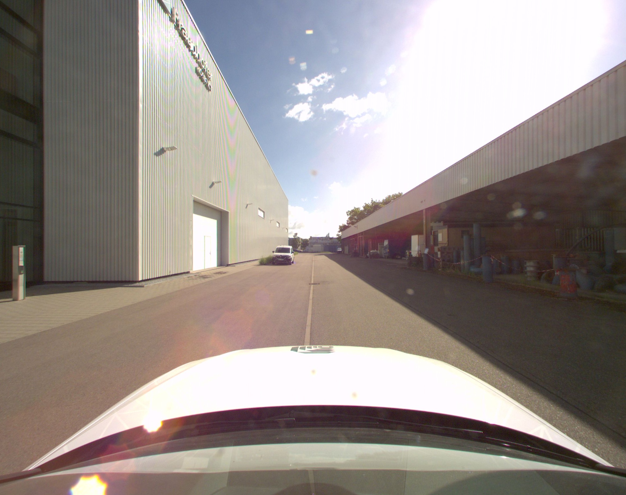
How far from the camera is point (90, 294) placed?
8.25m

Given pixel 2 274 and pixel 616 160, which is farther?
pixel 616 160

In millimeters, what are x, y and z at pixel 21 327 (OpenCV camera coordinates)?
(-5427, 1459, 4775)

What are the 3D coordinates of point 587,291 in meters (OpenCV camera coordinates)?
(7.76, 1.22, 7.56)

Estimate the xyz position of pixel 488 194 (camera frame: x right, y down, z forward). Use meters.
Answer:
(12.79, -3.84, 19.33)

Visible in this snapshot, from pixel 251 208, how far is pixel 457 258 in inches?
831

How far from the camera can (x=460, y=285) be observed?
9.56 meters

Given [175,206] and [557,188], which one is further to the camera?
[557,188]

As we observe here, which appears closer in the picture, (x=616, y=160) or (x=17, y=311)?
(x=17, y=311)

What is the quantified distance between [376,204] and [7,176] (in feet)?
229

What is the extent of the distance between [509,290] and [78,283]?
619 inches

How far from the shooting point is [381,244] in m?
34.9

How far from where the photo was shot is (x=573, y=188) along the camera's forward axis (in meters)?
16.3

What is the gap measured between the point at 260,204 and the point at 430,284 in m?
27.1

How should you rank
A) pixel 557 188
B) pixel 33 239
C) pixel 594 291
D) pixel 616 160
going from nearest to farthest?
pixel 594 291
pixel 33 239
pixel 616 160
pixel 557 188

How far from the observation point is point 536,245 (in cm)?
1617

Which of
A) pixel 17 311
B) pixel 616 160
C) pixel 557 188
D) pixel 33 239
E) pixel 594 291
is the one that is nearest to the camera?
pixel 17 311

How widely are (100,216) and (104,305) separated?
17.9 feet

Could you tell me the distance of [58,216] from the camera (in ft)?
33.7

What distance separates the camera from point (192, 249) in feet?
48.6

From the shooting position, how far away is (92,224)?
10243mm

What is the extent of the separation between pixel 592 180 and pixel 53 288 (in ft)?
85.7

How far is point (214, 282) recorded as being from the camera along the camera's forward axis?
11497 millimetres
